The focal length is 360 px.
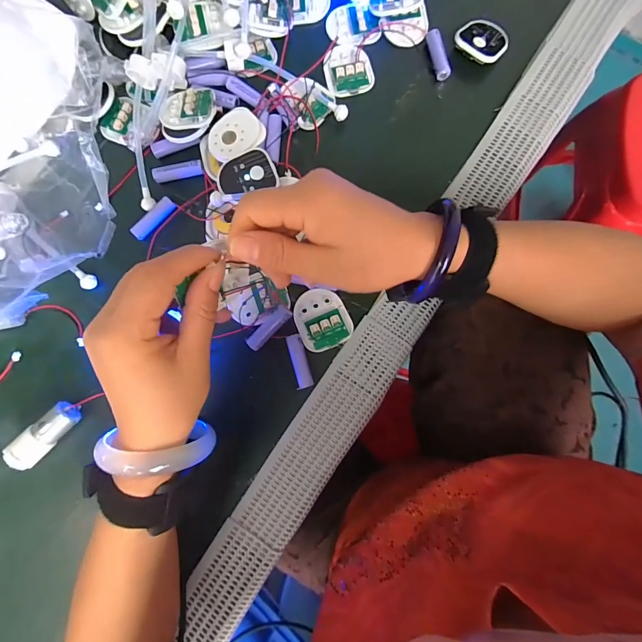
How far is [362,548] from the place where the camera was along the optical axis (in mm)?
293

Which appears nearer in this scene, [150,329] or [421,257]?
[150,329]

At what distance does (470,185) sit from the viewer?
0.364 m

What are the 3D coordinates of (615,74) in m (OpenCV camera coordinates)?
(1.019, -0.854, 1.249)

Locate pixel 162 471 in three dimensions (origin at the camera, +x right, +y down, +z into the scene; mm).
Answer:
(-101, 96, 231)

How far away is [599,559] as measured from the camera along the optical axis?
207 millimetres

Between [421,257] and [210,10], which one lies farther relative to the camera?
[210,10]

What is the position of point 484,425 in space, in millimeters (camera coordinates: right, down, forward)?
(170, 109, 374)

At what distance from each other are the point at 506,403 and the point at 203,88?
434 millimetres

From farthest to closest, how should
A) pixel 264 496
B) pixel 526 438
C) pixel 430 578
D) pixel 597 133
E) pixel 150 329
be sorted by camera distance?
pixel 597 133 → pixel 526 438 → pixel 264 496 → pixel 430 578 → pixel 150 329

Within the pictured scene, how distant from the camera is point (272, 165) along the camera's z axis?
356 millimetres

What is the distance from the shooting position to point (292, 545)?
461 millimetres

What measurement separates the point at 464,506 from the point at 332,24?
49.9 centimetres

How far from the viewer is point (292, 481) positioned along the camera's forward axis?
0.323 meters

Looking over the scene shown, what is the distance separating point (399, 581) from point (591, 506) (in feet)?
0.439

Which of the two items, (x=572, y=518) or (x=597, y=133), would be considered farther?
(x=597, y=133)

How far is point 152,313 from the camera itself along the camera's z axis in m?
0.194

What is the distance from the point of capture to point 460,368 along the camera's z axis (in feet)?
1.172

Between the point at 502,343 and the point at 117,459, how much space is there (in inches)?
12.18

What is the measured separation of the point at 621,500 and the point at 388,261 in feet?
0.641

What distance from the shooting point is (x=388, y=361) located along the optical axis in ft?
1.108

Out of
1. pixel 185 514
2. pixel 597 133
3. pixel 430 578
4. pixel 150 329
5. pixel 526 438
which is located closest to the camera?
pixel 150 329

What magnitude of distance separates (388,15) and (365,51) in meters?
0.044
